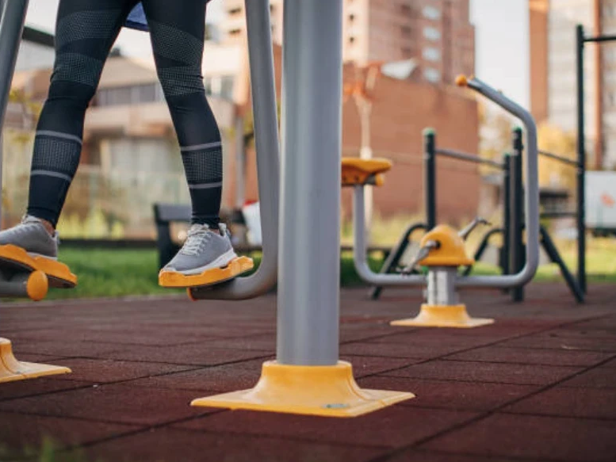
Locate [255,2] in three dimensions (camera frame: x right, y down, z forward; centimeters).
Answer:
(-12, -52, 218)

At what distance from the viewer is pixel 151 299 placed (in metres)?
7.02

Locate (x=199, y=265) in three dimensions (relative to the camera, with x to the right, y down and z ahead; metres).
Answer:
(-0.24, 0.07, 2.11)

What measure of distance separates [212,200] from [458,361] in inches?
47.7

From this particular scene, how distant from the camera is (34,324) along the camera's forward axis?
464 centimetres

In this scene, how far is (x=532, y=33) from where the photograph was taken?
189 feet

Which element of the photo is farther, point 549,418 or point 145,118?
point 145,118

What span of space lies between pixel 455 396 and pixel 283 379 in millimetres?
468

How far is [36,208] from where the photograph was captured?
85.0 inches

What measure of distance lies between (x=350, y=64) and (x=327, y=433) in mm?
17050

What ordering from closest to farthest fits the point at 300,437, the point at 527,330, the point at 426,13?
the point at 300,437 → the point at 527,330 → the point at 426,13

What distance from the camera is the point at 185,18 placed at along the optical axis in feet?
7.22

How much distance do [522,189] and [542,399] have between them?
4.67 meters

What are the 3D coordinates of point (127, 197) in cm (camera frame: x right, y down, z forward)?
(-277, -51, 1480)

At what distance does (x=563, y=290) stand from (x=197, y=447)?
22.9 feet

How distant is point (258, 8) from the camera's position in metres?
2.18

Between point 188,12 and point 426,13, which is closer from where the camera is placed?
point 188,12

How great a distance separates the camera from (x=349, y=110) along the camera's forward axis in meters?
26.0

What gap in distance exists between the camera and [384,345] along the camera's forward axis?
3720 mm

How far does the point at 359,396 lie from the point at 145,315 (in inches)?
137

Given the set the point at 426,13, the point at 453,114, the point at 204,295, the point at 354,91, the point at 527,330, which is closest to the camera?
the point at 204,295

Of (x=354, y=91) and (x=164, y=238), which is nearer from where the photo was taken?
(x=164, y=238)

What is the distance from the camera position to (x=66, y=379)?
2585 millimetres
